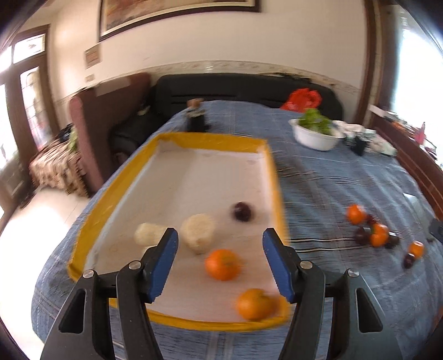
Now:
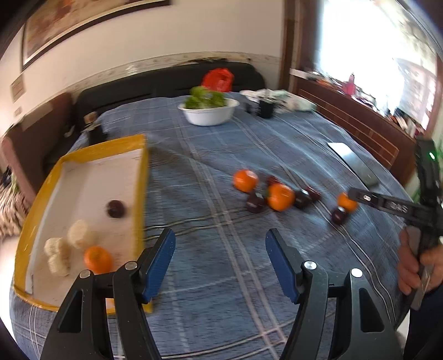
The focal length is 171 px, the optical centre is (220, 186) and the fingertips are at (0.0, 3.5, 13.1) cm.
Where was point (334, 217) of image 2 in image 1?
[406, 261]
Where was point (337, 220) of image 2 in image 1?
[408, 264]
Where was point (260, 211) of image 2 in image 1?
[363, 243]
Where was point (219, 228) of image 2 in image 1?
[337, 252]
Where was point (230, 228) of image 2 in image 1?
[345, 254]
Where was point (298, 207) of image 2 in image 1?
[386, 246]
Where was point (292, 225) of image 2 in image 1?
[382, 261]
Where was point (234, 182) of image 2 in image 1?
[347, 213]
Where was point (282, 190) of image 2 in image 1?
[381, 229]
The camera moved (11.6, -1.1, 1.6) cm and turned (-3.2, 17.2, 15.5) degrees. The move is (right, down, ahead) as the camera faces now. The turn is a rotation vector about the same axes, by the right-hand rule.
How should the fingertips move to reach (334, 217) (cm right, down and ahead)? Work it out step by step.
Same point in image 1: (406, 261)
Lens distortion: too large to triangulate
Depth ≈ 20.1 cm
Right of the camera ≈ 16.2 cm
Down from the camera ≈ 4.4 cm
Offset = (right, down, depth) - fingertips = (16.2, 4.4, 20.1) - (0.0, 3.5, 13.1) = (16.2, 0.9, 7.0) cm
If I closed now, would that point be between the fingertips? no
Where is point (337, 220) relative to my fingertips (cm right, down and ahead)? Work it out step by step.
Same point in image 1: (408, 264)
Lens distortion: too large to triangulate
Depth ≈ 19.7 cm
Right of the camera ≈ 16.6 cm
Down from the camera ≈ 4.8 cm
Offset = (right, down, depth) - fingertips = (16.6, 4.8, 19.7) - (0.0, 3.5, 13.1) = (16.6, 1.3, 6.6) cm
If I closed now, would that point be between the fingertips? no
